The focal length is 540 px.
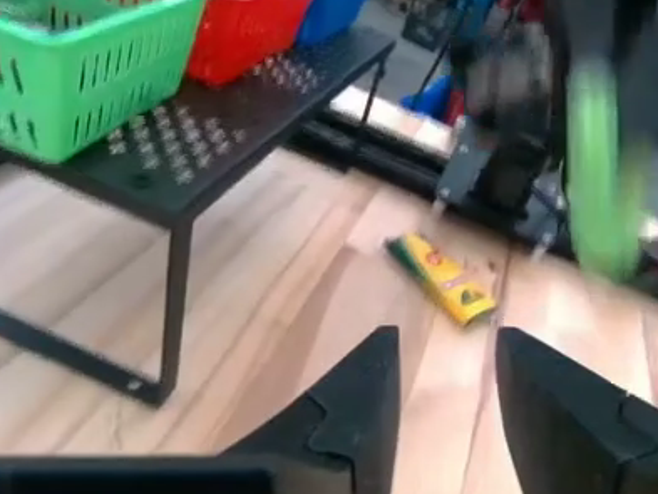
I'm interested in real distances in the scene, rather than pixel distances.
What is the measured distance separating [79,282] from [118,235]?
5.1 centimetres

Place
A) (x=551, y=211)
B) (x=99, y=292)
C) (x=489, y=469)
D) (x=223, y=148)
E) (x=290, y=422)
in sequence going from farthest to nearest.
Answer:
1. (x=551, y=211)
2. (x=99, y=292)
3. (x=489, y=469)
4. (x=223, y=148)
5. (x=290, y=422)

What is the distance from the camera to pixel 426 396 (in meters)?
0.351

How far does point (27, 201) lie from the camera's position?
0.410 meters

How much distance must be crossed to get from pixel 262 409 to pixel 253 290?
9.7 cm

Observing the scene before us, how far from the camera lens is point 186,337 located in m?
0.348

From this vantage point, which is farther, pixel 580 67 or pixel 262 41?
pixel 262 41

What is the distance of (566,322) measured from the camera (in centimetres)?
44.3

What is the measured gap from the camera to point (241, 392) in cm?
32.6

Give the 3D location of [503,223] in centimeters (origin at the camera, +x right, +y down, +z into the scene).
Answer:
(16.8, -2.3, 50.6)

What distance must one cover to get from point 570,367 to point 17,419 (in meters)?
0.290

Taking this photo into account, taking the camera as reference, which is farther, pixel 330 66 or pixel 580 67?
pixel 330 66

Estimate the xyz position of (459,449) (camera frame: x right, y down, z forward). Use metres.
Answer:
(0.081, 0.126, 0.325)

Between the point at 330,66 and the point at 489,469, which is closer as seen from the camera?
the point at 489,469

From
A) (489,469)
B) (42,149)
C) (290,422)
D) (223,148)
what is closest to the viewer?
(290,422)

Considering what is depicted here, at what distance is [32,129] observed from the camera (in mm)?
216

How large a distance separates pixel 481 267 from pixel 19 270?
1.134 ft

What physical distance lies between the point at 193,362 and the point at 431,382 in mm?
153

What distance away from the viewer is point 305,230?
457 millimetres

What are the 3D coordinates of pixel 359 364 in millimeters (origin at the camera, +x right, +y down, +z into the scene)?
(5, 19, 86)

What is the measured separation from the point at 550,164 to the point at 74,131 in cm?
40.8

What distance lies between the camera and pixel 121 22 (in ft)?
0.679

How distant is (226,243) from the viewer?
422mm
